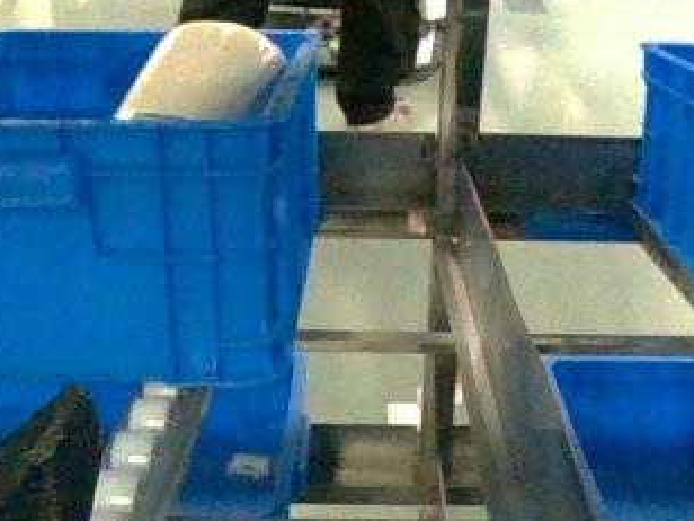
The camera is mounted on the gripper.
Compared with pixel <84, 454>, is pixel <665, 244> farther from the camera? Reply YES or NO. Answer: YES.
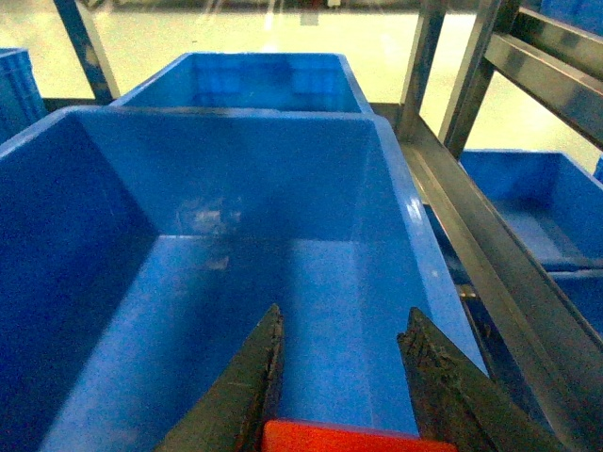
Compared with pixel <353, 309>, is pixel <492, 55> farther from the camera? Reply YES or NO. Answer: YES.
